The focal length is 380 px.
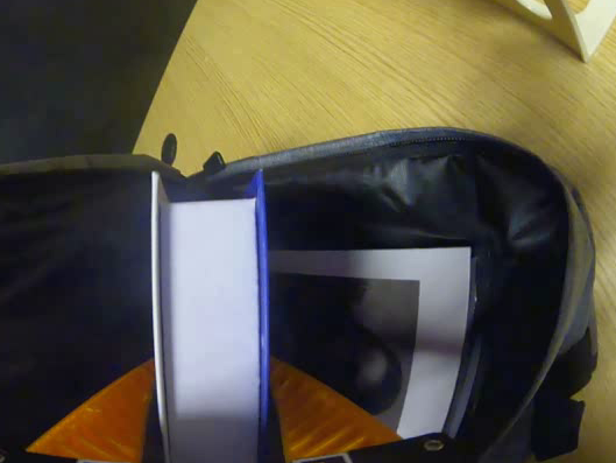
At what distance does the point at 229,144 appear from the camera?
1.305ft

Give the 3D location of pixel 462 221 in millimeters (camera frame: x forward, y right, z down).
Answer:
(195, 87, -5)

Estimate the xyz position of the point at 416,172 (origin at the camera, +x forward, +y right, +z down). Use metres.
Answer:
(0.197, 0.061, -0.035)

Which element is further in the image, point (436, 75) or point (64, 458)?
point (436, 75)

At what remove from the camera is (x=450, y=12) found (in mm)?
196

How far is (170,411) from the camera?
102mm

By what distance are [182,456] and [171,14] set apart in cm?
59.8

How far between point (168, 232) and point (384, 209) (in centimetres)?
13.6

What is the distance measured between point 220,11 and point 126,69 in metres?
0.20

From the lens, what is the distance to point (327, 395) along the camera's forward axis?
115mm

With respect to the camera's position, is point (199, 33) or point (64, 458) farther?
point (199, 33)

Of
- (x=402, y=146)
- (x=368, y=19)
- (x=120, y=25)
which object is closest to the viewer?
(x=402, y=146)

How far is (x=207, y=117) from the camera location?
0.43 m

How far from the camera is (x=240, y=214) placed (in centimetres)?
12.2

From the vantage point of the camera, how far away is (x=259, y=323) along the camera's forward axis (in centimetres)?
11.6

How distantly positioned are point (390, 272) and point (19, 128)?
0.59 m

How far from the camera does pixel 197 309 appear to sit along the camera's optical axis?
0.368ft
